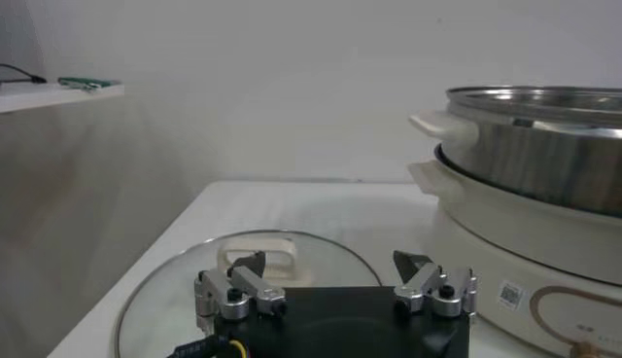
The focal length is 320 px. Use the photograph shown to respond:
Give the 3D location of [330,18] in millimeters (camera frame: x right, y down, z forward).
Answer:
(31, -304, 593)

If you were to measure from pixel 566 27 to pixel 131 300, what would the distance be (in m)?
0.813

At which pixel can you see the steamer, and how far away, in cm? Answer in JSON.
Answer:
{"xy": [544, 146], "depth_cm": 23.7}

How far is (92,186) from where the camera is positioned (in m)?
0.742

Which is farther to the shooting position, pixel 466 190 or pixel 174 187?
pixel 174 187

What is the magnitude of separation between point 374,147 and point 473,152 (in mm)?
386

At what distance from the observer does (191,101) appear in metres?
0.661

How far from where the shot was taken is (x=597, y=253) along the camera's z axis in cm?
23.3

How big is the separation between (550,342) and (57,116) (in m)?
0.911

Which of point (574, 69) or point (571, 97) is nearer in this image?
point (571, 97)

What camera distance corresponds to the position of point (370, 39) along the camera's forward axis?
60.2cm

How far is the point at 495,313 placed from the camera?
11.87 inches

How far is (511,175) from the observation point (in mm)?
263

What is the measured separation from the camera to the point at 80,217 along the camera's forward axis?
0.774 m

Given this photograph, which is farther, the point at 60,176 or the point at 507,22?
the point at 60,176

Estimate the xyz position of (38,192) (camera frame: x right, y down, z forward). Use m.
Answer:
(-0.658, 0.024, 0.753)

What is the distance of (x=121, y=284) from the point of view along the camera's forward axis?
0.384m

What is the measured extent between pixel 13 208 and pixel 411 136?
95.8 centimetres
